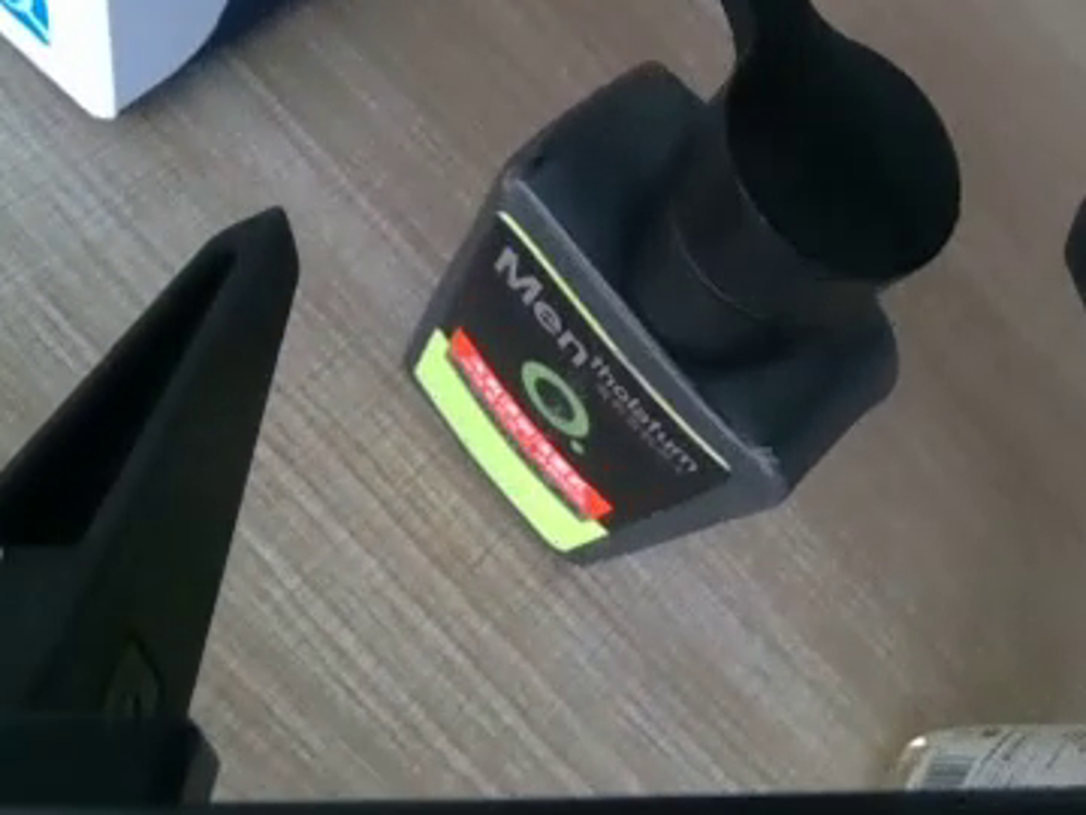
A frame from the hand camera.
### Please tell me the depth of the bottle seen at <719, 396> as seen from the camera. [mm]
Approximately 135 mm.

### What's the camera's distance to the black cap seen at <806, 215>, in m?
Approximately 0.11 m.

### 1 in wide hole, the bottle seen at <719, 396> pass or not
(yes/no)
No.

